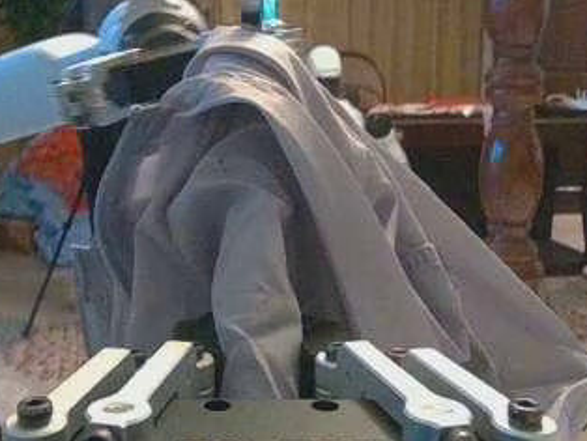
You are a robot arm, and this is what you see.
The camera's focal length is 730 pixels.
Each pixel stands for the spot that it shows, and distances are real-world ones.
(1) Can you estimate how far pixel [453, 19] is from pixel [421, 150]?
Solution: 246.7 cm
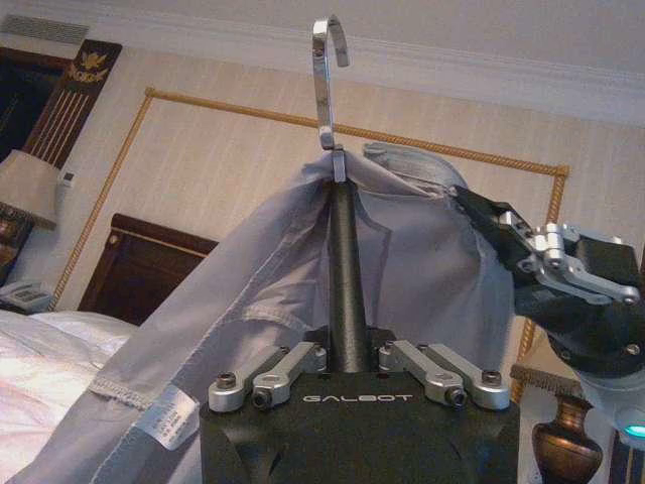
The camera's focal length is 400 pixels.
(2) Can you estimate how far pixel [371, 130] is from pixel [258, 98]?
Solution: 70.2 cm
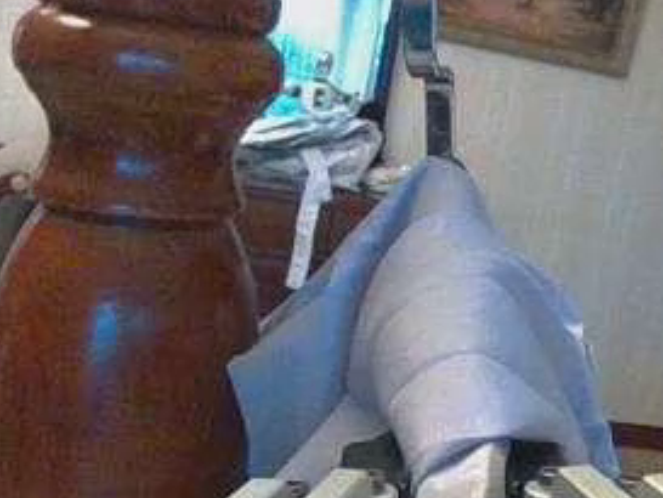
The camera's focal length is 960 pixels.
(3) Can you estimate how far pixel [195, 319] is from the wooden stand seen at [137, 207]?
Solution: 3.6 cm
